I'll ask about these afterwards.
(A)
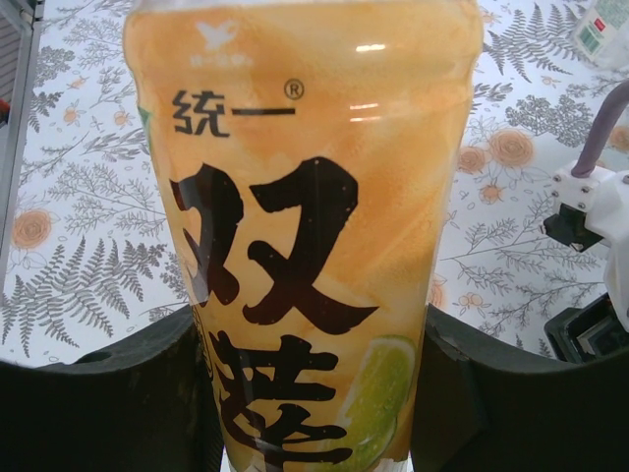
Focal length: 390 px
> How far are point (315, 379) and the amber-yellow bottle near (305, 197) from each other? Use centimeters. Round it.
4
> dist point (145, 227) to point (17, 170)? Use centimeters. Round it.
17
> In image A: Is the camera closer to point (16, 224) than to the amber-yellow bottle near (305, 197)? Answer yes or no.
no
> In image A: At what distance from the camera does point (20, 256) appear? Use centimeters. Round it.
36
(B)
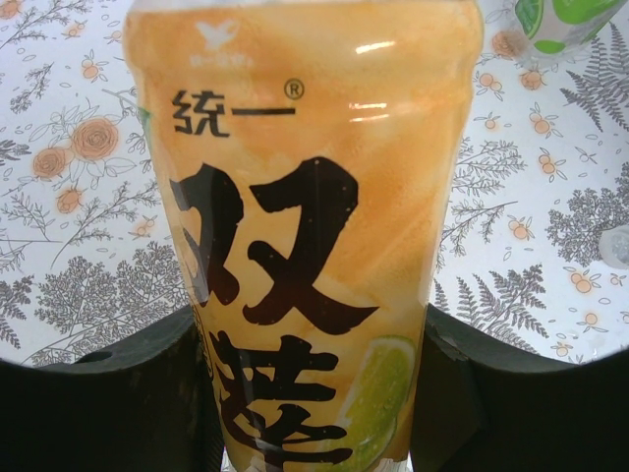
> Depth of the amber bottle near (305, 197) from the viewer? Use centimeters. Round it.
6
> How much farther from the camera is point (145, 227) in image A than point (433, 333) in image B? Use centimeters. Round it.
27
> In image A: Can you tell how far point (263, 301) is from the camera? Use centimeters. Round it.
7
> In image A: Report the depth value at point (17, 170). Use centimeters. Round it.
40
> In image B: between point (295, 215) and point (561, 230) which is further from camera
point (561, 230)
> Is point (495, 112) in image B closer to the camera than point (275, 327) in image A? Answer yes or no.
no
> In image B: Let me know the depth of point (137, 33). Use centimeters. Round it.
6
